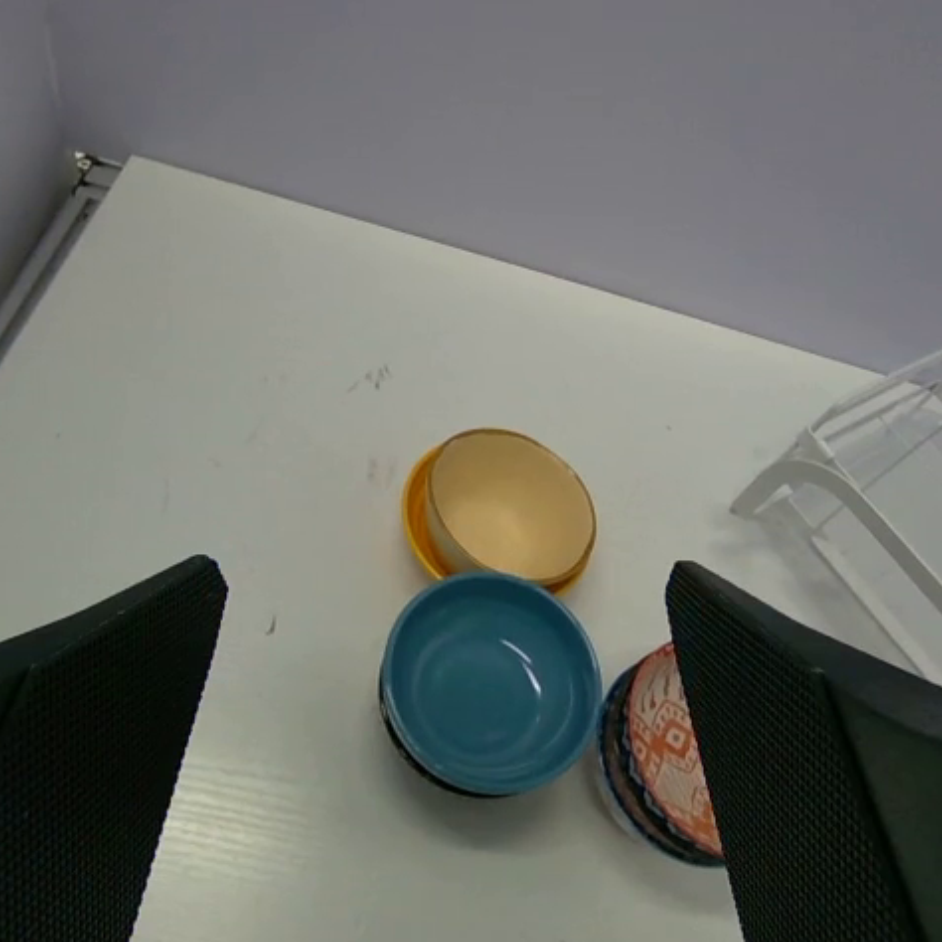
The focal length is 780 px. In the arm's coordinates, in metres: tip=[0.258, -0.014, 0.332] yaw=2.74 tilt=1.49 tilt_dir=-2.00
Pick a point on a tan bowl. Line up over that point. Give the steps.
Tan bowl: at (507, 507)
Where the gripper would land: (294, 849)
Gap right in the image ≈ 0.112 m
Gap up in the image ≈ 0.216 m
Image right, in the arm's axes = (cos(yaw), sin(yaw)) = (cos(2.74), sin(2.74)) = (-0.920, 0.391)
Image up, in the arm's axes = (-sin(yaw), cos(yaw)) = (-0.391, -0.920)
Move = gap right × image right + gap up × image up = 0.112 × (-0.920, 0.391) + 0.216 × (-0.391, -0.920) = (-0.187, -0.155) m
New position = tip + move = (0.258, -0.014) + (-0.187, -0.155) = (0.071, -0.169) m
Distance to move = √((-0.187)² + (-0.155)²) = 0.243 m
Lined up before moving (within 0.02 m)? 0.243 ≥ 0.02, so no
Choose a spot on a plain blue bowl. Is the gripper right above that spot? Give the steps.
Plain blue bowl: at (489, 666)
Where the gripper would land: (294, 849)
Gap right in the image ≈ 0.094 m
Gap up in the image ≈ 0.094 m
Image right, in the arm's axes = (cos(yaw), sin(yaw)) = (cos(2.74), sin(2.74)) = (-0.920, 0.391)
Image up, in the arm's axes = (-sin(yaw), cos(yaw)) = (-0.391, -0.920)
Move = gap right × image right + gap up × image up = 0.094 × (-0.920, 0.391) + 0.094 × (-0.391, -0.920) = (-0.123, -0.050) m
New position = tip + move = (0.258, -0.014) + (-0.123, -0.050) = (0.135, -0.064) m
Distance to move = √((-0.123)² + (-0.050)²) = 0.133 m
Lined up (within 0.02 m)? 0.133 ≥ 0.02, so no
